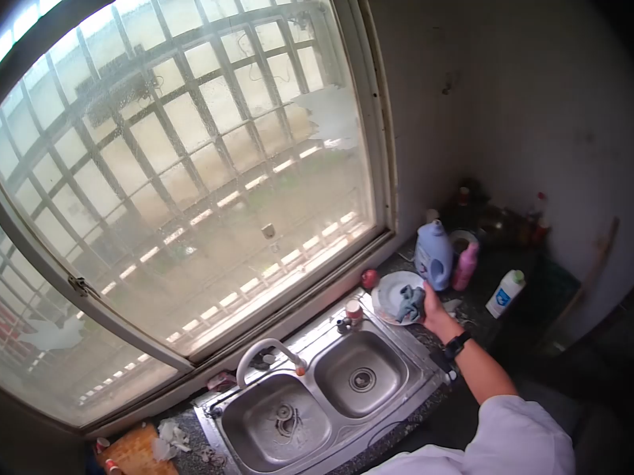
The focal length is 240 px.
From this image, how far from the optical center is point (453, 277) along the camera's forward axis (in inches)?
32.04

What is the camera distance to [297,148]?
750mm

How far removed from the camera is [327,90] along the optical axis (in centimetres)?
63.3

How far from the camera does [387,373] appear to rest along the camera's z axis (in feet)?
2.759

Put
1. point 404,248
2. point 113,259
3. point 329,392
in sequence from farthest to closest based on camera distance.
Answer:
point 404,248 > point 329,392 > point 113,259

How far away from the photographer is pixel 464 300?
0.806m

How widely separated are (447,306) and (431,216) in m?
0.428

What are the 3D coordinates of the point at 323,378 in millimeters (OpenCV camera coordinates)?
(31, 582, 882)

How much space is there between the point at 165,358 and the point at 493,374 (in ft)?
3.064

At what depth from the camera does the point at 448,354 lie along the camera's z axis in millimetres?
442

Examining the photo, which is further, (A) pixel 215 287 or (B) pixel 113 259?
(A) pixel 215 287

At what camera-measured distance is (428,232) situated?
2.567ft

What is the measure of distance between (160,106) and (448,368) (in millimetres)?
940

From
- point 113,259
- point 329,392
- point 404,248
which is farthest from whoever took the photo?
point 404,248

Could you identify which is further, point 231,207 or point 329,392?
point 329,392

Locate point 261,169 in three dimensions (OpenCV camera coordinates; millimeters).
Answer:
(-173, -217, 737)

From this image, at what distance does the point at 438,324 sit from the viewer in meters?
0.481

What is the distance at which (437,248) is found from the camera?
77.3 centimetres

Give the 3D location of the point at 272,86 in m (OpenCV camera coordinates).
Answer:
(-0.128, -0.449, 0.613)

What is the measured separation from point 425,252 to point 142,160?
0.947m

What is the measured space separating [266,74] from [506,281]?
98.8 cm

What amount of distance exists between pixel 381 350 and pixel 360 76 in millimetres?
995
